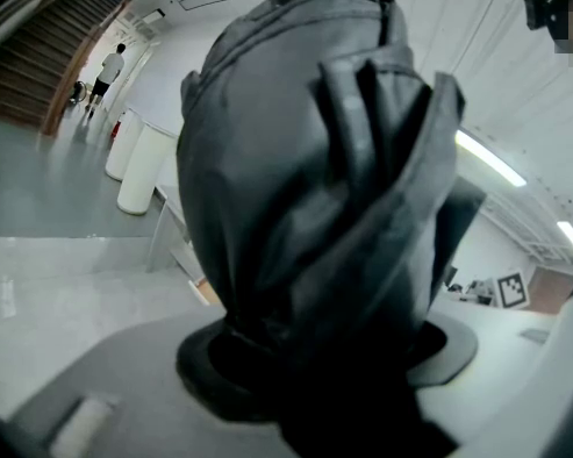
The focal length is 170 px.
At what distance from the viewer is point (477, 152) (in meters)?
1.070

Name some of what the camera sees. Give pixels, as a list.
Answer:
- umbrella [316,167]

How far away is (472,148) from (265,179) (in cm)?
231.4

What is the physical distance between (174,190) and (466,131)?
8.754ft

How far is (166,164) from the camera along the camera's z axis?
1.739 metres

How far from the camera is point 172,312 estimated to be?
3.798ft

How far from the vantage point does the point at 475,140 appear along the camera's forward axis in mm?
969

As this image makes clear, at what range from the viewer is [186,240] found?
1451 mm

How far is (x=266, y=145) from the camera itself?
57 millimetres

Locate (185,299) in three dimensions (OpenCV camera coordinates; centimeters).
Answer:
(-80.6, 56.0, 131.4)

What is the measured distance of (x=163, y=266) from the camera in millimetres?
1386

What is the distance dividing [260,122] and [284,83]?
0.058 feet

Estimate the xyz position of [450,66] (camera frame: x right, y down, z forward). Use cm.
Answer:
(148.1, -152.4, 77.4)

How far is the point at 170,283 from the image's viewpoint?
135.1cm

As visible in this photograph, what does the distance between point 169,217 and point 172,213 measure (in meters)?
0.045
